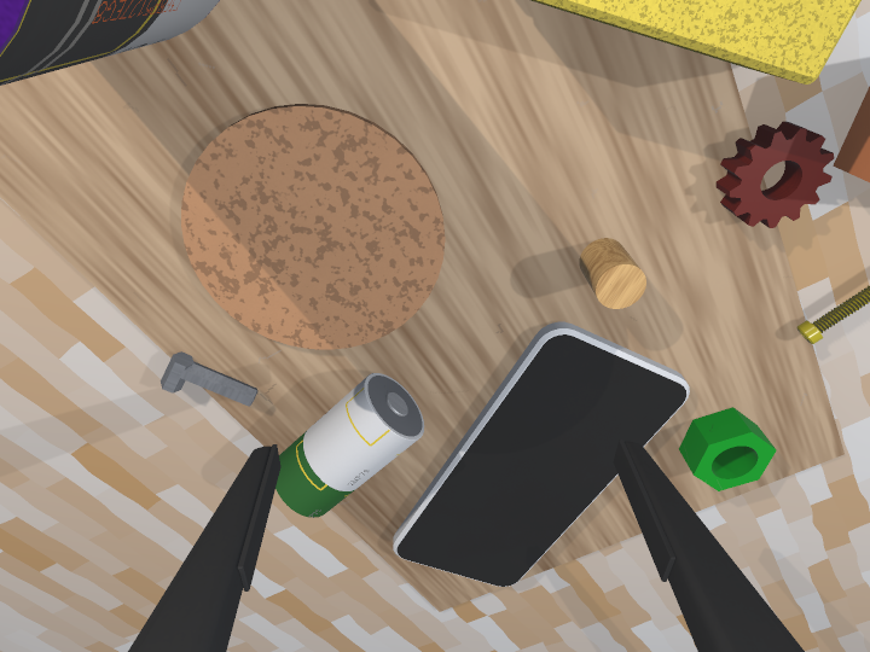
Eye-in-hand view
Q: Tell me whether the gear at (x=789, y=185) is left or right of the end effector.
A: From what I can see, right.
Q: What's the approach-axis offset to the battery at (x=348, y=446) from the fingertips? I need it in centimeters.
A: 5.6 centimeters forward.
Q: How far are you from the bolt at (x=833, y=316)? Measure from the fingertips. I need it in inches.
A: The fingertips are 7.1 inches from the bolt at (x=833, y=316).
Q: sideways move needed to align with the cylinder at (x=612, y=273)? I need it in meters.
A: 0.060 meters to the right, approximately.
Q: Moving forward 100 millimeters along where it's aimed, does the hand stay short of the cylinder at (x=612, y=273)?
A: no
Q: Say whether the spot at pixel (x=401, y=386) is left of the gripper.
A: yes
